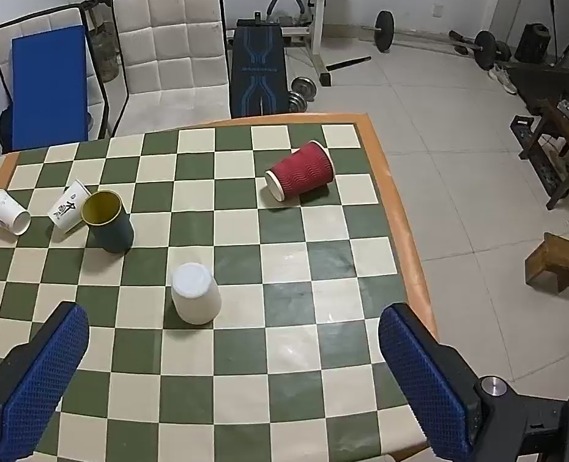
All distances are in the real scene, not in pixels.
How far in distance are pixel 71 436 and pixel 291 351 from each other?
386 mm

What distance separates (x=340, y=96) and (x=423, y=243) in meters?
1.029

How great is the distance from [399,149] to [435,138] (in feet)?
0.928

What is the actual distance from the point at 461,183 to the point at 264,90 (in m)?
1.141

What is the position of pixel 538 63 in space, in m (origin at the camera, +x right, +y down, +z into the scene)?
(2.386, -1.425, 2.596)

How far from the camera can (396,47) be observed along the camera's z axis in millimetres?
2497

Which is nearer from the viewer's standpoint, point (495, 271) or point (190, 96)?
point (190, 96)

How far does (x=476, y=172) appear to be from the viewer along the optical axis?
1.871 metres

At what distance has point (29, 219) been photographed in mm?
658

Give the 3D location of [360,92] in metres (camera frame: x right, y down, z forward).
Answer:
(0.482, -0.827, 2.149)

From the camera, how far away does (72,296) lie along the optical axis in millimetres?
591

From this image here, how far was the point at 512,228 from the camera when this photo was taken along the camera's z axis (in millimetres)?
1694

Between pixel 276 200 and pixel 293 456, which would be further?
pixel 276 200

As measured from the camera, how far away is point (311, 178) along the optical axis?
0.691 m

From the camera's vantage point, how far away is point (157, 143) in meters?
0.792

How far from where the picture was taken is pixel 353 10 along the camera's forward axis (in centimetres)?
236.2

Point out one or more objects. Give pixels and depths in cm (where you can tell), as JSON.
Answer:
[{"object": "white cup", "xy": [196, 293], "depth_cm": 53.2}, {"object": "dark green cup", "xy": [107, 221]}, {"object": "checkered table", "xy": [235, 372], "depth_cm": 55.8}, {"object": "red ribbed cup", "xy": [299, 172], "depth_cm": 68.2}]

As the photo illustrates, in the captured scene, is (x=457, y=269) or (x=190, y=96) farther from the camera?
(x=457, y=269)
